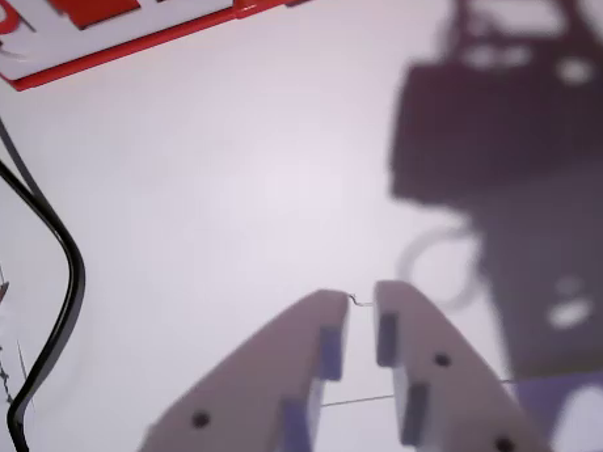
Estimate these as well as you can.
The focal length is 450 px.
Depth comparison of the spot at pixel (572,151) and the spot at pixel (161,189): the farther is the spot at pixel (161,189).
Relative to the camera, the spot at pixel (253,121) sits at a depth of 18.6 centimeters.
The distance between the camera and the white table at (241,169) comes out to 19.3 centimeters.
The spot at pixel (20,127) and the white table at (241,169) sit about 9.8 centimeters from each other.
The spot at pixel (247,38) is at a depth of 17.8 centimeters.
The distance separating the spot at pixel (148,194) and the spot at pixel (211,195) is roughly 2.8 centimeters.
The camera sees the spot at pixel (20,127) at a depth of 20.4 centimeters.
